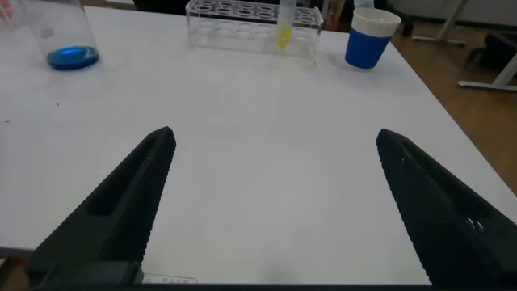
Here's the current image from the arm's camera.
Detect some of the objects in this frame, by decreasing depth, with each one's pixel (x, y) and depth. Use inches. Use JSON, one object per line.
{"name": "clear plastic tube rack", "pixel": [221, 24], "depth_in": 22.4}
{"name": "plastic test tube", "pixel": [286, 15], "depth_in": 17.9}
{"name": "blue paper cup", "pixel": [371, 29], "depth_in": 16.7}
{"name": "glass beaker", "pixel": [60, 28], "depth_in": 14.5}

